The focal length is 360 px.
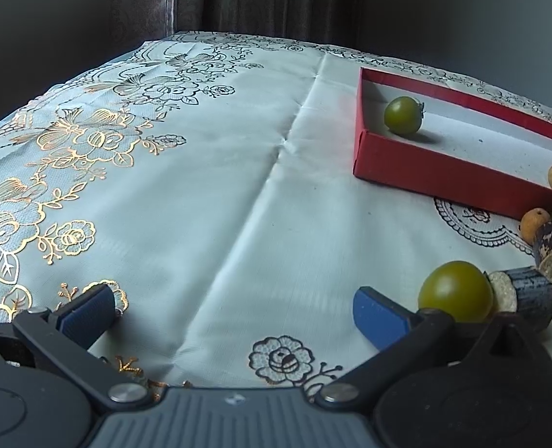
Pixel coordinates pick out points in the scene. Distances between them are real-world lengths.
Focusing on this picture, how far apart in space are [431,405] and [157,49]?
21.95 inches

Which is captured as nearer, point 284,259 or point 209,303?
point 209,303

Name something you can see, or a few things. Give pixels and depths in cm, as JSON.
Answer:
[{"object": "large green tomato", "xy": [456, 291], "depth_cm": 13.9}, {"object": "floral tablecloth", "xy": [147, 186], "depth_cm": 21.4}, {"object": "red box", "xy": [439, 178], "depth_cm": 22.6}]

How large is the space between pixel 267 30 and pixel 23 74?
0.584m

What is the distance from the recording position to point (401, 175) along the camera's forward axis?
0.764 ft

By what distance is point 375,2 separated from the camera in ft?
3.588

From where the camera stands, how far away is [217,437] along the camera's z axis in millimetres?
51

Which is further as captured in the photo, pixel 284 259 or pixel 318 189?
pixel 318 189

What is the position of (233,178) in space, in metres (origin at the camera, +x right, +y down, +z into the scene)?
(-0.027, -0.029, 0.230)

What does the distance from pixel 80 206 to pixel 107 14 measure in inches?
26.69

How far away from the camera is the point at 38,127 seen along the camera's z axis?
0.263m

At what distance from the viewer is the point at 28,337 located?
0.236ft

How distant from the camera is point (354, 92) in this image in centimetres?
38.8

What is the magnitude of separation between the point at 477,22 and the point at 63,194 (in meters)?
1.251

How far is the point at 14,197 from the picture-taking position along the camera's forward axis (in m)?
0.187

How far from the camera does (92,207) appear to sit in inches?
7.49

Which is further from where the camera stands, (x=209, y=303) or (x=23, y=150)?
(x=23, y=150)

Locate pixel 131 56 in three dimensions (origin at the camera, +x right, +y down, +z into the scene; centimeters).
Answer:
(-20.5, -24.4, 45.5)
